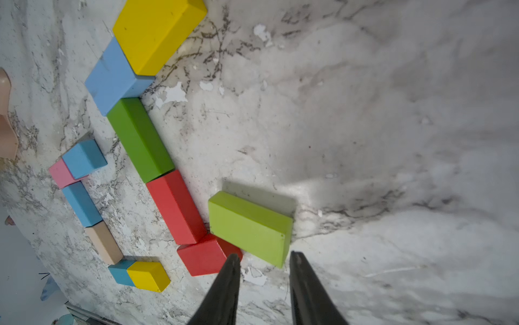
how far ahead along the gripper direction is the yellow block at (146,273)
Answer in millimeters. 77mm.
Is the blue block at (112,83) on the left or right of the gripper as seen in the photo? Left.
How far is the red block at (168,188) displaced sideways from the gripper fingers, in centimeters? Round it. Left: 8cm.
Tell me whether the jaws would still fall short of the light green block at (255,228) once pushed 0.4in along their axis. Yes.
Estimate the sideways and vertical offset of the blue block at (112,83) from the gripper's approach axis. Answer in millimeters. Left: 110mm; up: 76mm.
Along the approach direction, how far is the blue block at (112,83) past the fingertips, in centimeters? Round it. 8cm.
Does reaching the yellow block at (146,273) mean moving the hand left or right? Left.
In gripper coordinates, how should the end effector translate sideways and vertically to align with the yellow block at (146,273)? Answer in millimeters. Left: 140mm; down: 124mm.
